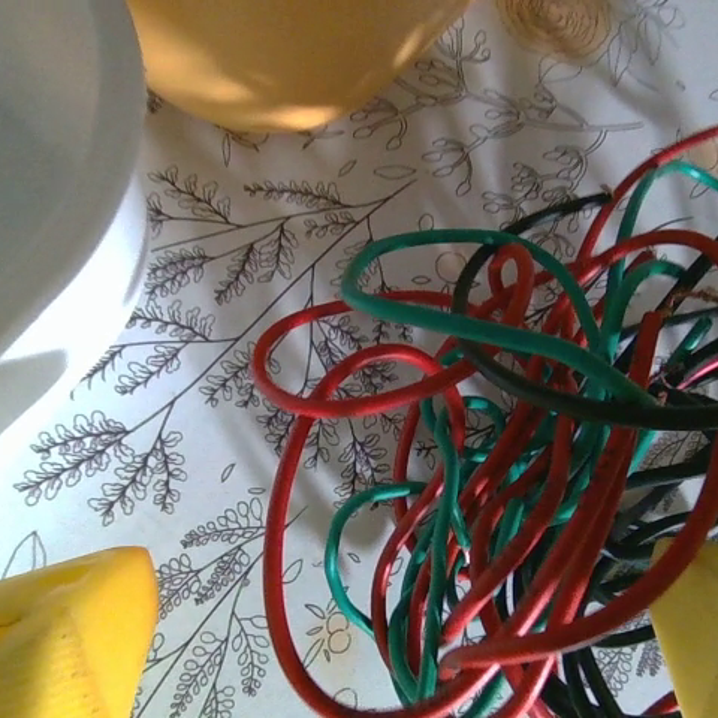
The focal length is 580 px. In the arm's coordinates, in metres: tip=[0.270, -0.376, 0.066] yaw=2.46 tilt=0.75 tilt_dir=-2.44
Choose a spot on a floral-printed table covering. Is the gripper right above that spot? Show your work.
Floral-printed table covering: at (540, 97)
Spot straight below the gripper: (373, 561)
Error right in the picture ≈ 0.051 m
Error up in the picture ≈ 0.130 m
Picture right, in the arm's axes = (cos(yaw), sin(yaw)) = (cos(2.46), sin(2.46)) = (-0.777, 0.630)
Picture up, in the arm's axes = (-sin(yaw), cos(yaw)) = (-0.630, -0.777)
Move = error right · picture right + error up · picture up = 0.051 · (-0.777, 0.630) + 0.130 · (-0.630, -0.777) = (-0.122, -0.069) m
Goal = tip + move = (0.270, -0.376) + (-0.122, -0.069) = (0.148, -0.445) m
Length of the move = √((-0.122)² + (-0.069)²) = 0.140 m
Lined up (within 0.02 m)? 0.140 ≥ 0.02, so no
